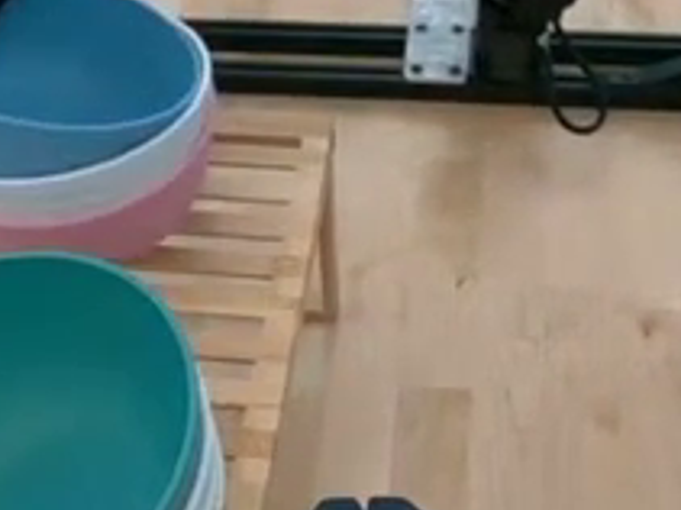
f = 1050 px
Is the spot at (75, 140) at less than 70 cm from the camera? (Y/N) Y
what's the real distance the spot at (450, 169) to the spot at (75, 140) approx. 42.7 cm
Report the point-to-point distance between the spot at (82, 211) and the spot at (527, 214). approx. 40.9 cm
Let me know the depth of the spot at (450, 169). approx. 83.0 cm
What is the depth value of the spot at (366, 250)? approx. 77.7 cm
What's the camera's distance to the spot at (56, 17)? approx. 54.6 cm
Which one is farther, camera-wise: the spot at (527, 214) or the spot at (82, 211)? the spot at (527, 214)
Work out how far the spot at (547, 359) is from the camera's viewpoint. approx. 70.4 cm
